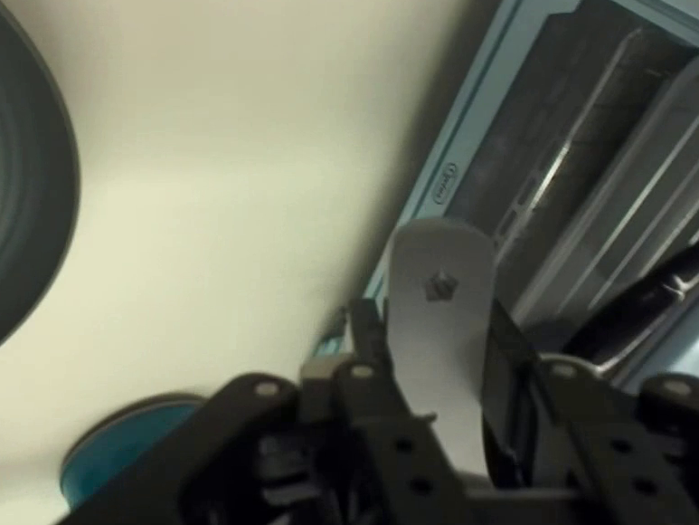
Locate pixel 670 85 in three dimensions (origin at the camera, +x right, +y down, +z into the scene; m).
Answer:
(0.153, -0.085, 0.330)

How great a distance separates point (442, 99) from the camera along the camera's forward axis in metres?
0.404

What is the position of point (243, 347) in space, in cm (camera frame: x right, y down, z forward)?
(-7.9, 6.3, 48.8)

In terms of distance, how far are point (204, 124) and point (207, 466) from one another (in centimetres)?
25.6

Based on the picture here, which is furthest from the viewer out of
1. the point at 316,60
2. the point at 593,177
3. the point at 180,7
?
the point at 593,177

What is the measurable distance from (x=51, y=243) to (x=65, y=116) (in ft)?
0.237

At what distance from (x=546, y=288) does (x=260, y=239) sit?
0.600ft

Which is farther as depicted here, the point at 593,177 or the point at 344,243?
the point at 344,243

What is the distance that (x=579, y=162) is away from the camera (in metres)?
0.359

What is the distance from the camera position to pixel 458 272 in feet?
0.463

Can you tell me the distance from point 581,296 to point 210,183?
0.268m

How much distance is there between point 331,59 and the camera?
1.115 feet

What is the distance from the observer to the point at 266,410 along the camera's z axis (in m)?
0.113

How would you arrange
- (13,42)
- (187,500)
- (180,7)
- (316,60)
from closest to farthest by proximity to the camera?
(187,500), (13,42), (180,7), (316,60)

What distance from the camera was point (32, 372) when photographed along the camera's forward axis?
0.389 meters

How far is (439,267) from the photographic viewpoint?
140 millimetres

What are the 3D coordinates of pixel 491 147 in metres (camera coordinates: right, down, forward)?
(0.075, -0.061, 0.359)

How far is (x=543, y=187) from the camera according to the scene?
36.9 cm

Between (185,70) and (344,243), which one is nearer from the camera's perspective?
(185,70)

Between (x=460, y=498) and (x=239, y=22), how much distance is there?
0.260m

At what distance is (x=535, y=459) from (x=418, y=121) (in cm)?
30.8

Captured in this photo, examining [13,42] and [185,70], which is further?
[185,70]

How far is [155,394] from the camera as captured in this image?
47.4cm
